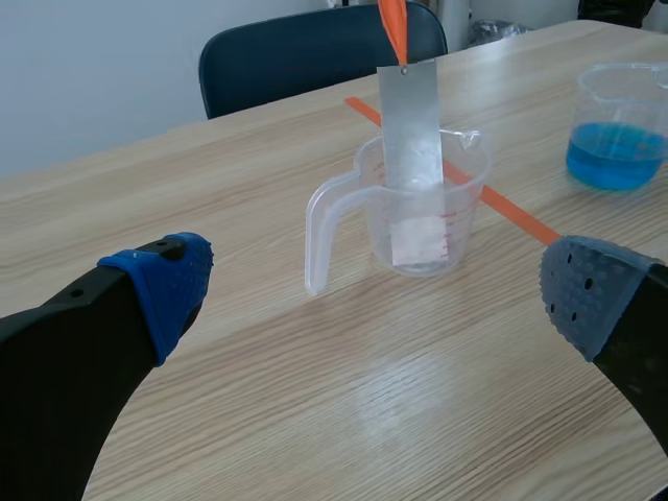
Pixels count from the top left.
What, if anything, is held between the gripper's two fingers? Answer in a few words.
Nothing; the gripper is open.
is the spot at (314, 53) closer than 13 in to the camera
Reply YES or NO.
NO.
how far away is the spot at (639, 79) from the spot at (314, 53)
20.4 in.
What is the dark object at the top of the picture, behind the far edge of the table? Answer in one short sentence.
It is the back of a chair.
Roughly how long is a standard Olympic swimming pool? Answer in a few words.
50 metres
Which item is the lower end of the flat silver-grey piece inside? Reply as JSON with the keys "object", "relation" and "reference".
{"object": "flat silver-grey piece", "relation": "in", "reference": "clear plastic measuring cup with a handle"}
